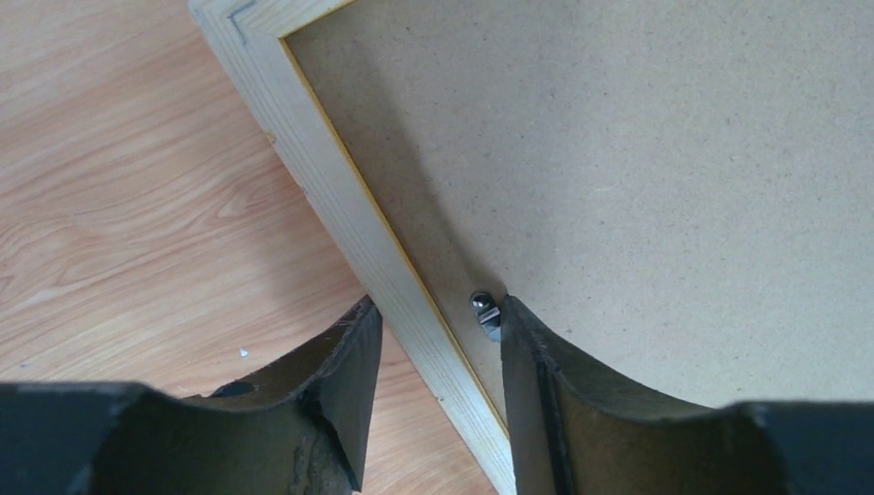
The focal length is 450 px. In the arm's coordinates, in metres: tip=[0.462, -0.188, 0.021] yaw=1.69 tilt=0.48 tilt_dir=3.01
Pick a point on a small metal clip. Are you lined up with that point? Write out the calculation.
Small metal clip: at (484, 309)
Where the gripper would land: (440, 303)
Error right in the image ≈ 0.016 m
Error up in the image ≈ -0.005 m
Image right, in the arm's axes = (cos(yaw), sin(yaw)) = (cos(1.69), sin(1.69)) = (-0.119, 0.993)
Image up, in the arm's axes = (-sin(yaw), cos(yaw)) = (-0.993, -0.119)
Move = error right × image right + error up × image up = 0.016 × (-0.119, 0.993) + (-0.005) × (-0.993, -0.119) = (0.003, 0.016) m
Target = tip + move = (0.462, -0.188) + (0.003, 0.016) = (0.465, -0.172) m
Distance to move = √(0.003² + 0.016²) = 0.016 m
Lined up (within 0.02 m)? 0.016 < 0.02, so yes
